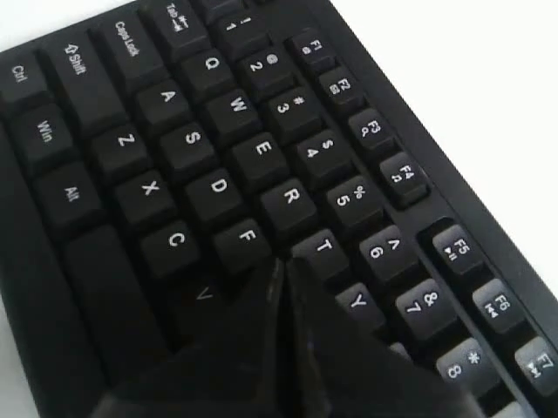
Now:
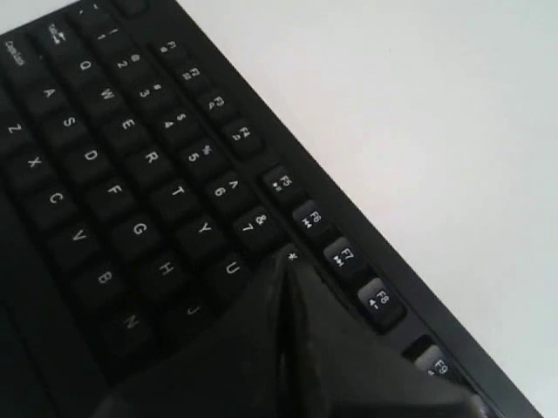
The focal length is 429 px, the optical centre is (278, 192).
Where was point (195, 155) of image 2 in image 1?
[346, 198]
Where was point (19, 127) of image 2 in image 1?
[132, 139]
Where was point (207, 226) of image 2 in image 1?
[363, 299]
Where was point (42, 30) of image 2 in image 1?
[160, 11]
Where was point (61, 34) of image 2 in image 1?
[182, 18]
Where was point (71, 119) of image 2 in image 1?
[195, 135]
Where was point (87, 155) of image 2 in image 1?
[214, 185]
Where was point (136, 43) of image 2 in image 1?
[272, 38]
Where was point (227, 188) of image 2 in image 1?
[388, 248]
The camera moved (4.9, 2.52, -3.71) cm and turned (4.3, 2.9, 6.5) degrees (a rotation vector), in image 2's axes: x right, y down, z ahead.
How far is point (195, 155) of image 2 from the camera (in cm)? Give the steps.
Same point in image 1: (346, 198)
Lens distortion: small
Without the rotation = (346, 198) rotated by (-4.3, -2.9, -6.5) degrees = (326, 224)
Disparity in x = 326 − 195 = 131 px
Pixels from centre = 326 − 278 = 48 px
Depth = (focal length × move right − pixels from centre × move ahead) / disparity = (429 × 4.9 − 48 × (-3.71)) / 131 = (2102.1 − (-178.08)) / 131 = 2280.18 / 131 = 17.4 cm
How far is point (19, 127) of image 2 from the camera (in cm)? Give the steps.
Same point in image 1: (132, 139)
Lens distortion: small
Without the rotation = (132, 139) rotated by (-4.3, -2.9, -6.5) degrees = (105, 189)
Disparity in x = 105 − 19 = 86 px
Pixels from centre = 105 − 278 = -173 px
Depth = (focal length × move right − pixels from centre × move ahead) / disparity = (429 × 4.9 − (-173) × (-3.71)) / 86 = (2102.1 − 641.83) / 86 = 1460.27 / 86 = 17.0 cm
